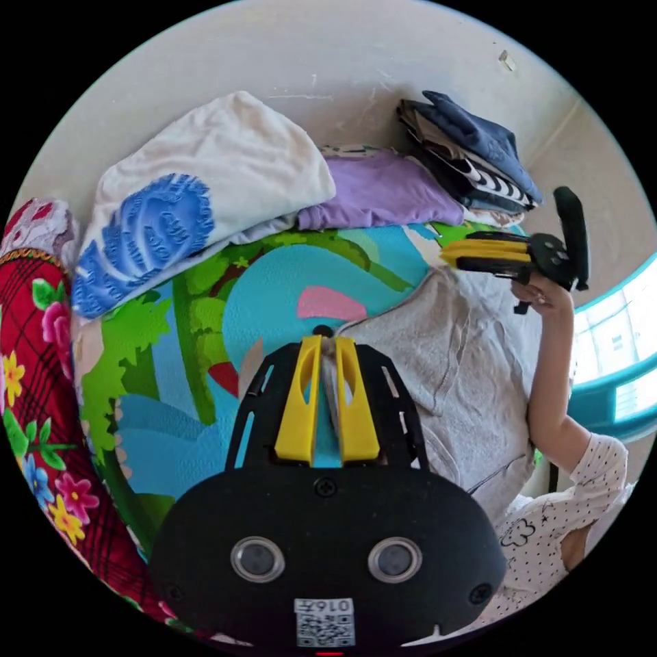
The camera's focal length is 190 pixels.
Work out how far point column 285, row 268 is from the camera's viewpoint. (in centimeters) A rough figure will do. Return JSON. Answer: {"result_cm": 32}
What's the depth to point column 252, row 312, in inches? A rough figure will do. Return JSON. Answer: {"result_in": 11}
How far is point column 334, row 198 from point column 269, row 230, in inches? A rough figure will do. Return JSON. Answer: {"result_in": 6}
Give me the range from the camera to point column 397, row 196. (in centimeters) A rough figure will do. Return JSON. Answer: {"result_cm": 40}
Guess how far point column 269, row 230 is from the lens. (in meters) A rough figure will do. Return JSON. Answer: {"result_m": 0.32}
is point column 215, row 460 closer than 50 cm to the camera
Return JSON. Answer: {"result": true}
